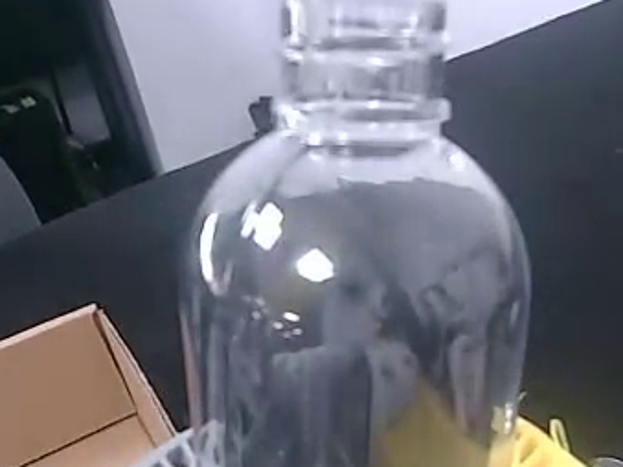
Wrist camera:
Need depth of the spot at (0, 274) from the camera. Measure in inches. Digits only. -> 18.3
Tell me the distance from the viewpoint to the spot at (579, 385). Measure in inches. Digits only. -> 12.1
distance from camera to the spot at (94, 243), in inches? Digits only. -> 18.7
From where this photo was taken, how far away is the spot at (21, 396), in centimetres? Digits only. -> 28.8
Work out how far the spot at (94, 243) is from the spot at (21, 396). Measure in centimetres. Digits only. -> 19.6
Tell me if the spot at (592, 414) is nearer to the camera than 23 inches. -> Yes
